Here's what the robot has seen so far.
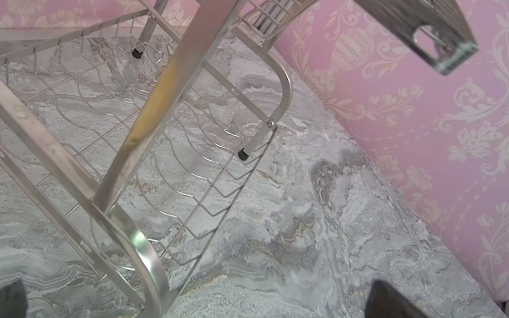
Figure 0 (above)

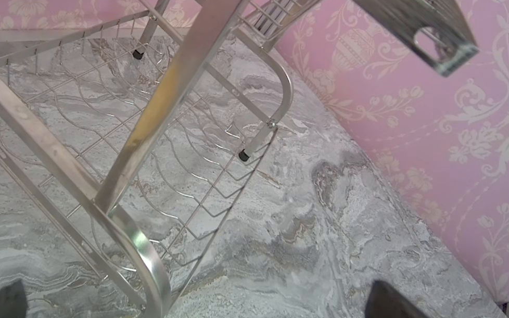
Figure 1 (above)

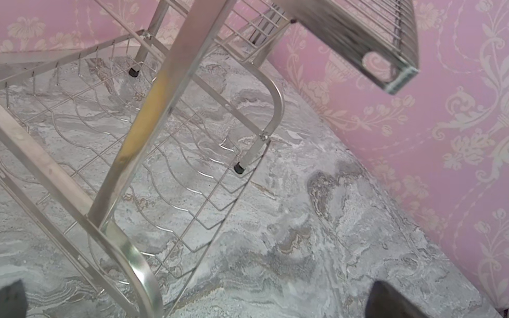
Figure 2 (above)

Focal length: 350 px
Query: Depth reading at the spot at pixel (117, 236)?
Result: About 0.222 m.
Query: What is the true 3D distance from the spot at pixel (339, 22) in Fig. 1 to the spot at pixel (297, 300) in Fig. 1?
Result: About 0.591 m.
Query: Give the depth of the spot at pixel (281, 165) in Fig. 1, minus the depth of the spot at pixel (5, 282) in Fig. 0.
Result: 0.323 m.
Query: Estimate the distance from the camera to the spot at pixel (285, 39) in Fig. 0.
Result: About 0.902 m.
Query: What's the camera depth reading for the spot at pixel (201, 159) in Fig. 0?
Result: About 0.499 m.
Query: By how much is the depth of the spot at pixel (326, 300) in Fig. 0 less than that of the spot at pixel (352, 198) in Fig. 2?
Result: 0.214 m.
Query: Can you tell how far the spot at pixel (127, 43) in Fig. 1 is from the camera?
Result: About 0.536 m.
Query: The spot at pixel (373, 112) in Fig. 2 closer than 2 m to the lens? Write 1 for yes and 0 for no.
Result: 1
